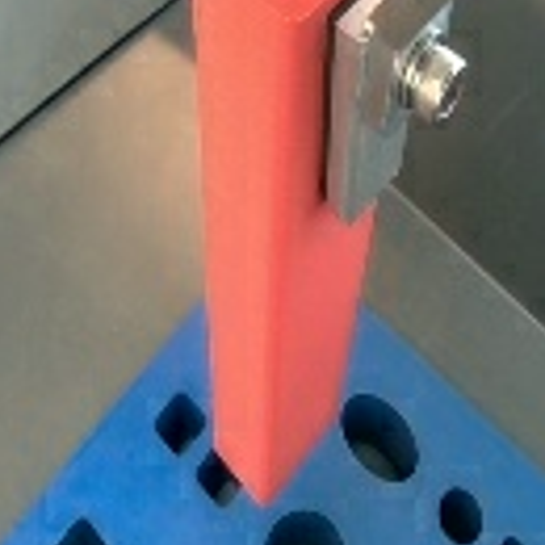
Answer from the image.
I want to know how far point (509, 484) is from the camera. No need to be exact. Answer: Depth: 14 in.
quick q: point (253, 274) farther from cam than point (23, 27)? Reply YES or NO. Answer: NO
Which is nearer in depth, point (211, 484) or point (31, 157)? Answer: The nearer one is point (211, 484).
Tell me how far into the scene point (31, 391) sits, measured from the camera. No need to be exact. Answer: It's 17 in away.
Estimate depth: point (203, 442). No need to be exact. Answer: About 14 in from the camera.
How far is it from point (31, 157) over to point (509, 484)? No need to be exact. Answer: Close to 15 in.
